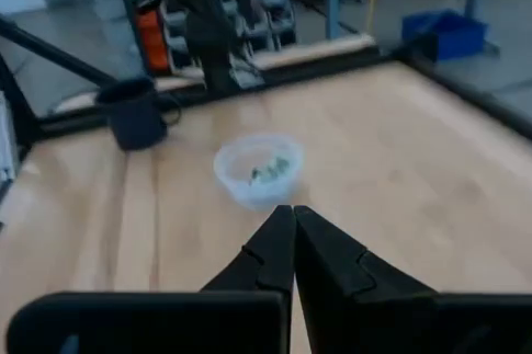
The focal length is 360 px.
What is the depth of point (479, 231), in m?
0.357
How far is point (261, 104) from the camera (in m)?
0.642
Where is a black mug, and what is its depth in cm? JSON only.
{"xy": [133, 113], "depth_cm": 53.5}
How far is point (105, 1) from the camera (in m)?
2.429
